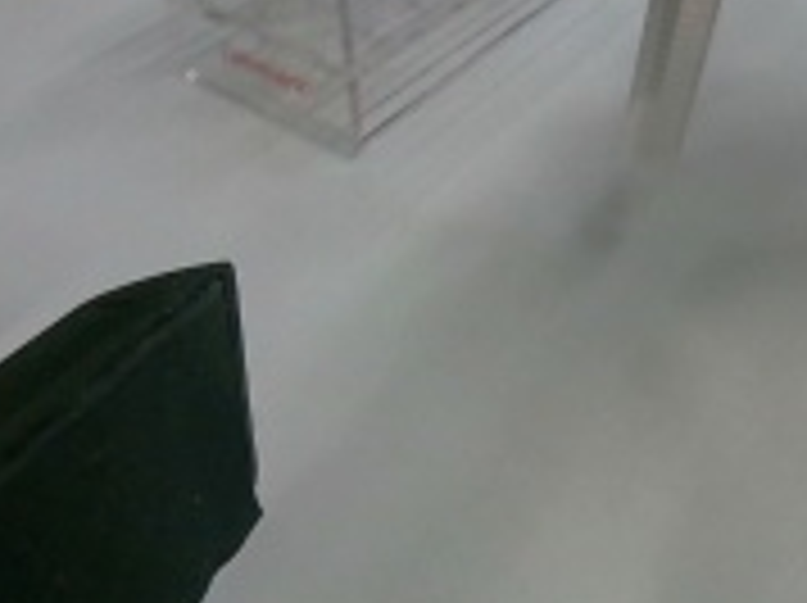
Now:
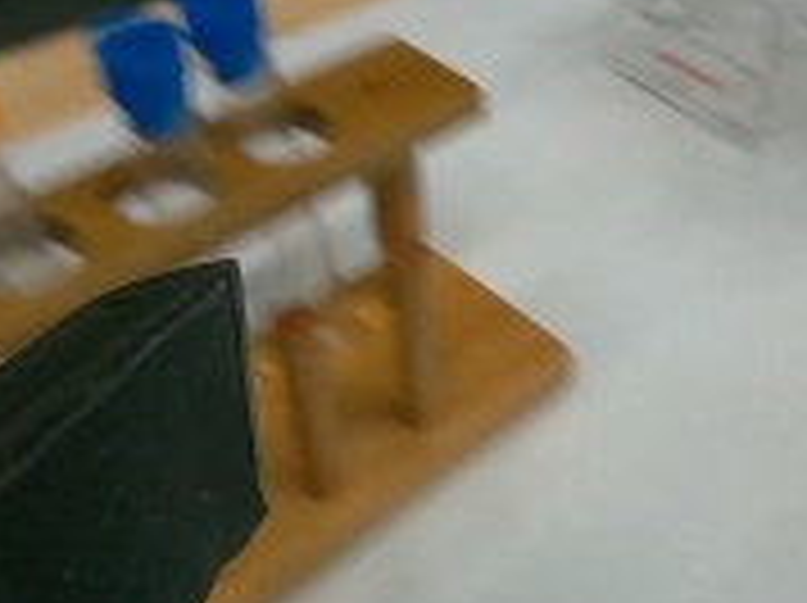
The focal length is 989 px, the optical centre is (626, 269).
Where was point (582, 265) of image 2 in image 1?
hidden
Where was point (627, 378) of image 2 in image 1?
hidden
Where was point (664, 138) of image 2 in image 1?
[251, 155]
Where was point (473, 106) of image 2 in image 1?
out of view
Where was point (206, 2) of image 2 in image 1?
out of view
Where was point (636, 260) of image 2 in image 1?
hidden
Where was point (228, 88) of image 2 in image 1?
out of view
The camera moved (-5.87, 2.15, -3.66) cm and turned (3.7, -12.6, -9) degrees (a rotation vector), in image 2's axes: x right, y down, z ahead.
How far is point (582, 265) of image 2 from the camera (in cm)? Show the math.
Same point in image 1: hidden, so can't triangulate
Depth ~ 32.5 cm
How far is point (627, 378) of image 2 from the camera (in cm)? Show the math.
Same point in image 1: hidden, so can't triangulate
Depth ~ 29.0 cm
